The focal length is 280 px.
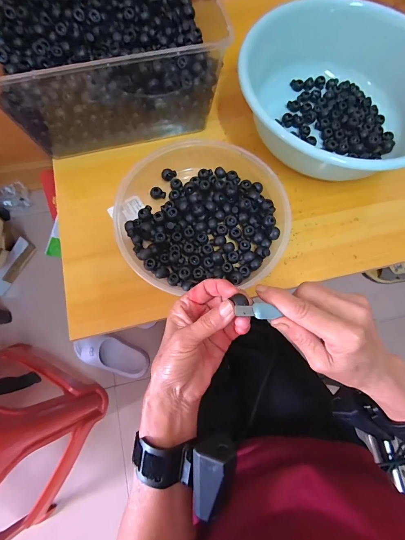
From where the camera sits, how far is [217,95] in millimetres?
481

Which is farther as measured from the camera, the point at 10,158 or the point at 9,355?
the point at 10,158

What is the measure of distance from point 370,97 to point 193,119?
0.995 feet

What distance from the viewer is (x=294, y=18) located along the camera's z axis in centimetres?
38.4

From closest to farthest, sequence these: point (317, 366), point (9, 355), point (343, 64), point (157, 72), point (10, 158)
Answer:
1. point (317, 366)
2. point (157, 72)
3. point (343, 64)
4. point (9, 355)
5. point (10, 158)

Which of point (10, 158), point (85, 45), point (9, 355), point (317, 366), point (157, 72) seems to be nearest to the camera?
point (317, 366)

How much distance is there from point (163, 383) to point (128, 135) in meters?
0.356

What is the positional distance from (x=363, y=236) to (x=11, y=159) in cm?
98.6

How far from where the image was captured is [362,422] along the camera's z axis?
0.950 ft

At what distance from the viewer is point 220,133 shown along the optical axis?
46.0 cm

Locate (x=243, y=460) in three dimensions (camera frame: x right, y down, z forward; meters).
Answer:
(0.053, 0.247, 0.365)

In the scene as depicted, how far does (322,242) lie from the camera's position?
0.406 meters

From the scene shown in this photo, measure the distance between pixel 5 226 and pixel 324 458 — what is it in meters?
0.870

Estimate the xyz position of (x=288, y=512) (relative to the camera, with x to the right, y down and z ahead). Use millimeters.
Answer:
(79, 224, 261)

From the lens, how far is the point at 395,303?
3.148ft

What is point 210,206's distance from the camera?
0.387m

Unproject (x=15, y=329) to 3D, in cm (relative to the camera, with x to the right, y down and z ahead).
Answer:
(-57.5, 18.1, 86.7)

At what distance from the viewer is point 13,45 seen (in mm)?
379

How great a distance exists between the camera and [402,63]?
0.420m

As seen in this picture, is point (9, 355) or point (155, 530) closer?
point (155, 530)

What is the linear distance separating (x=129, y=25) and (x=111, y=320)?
0.420 meters

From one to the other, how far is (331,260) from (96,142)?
15.04 inches

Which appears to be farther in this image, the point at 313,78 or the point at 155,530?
the point at 313,78
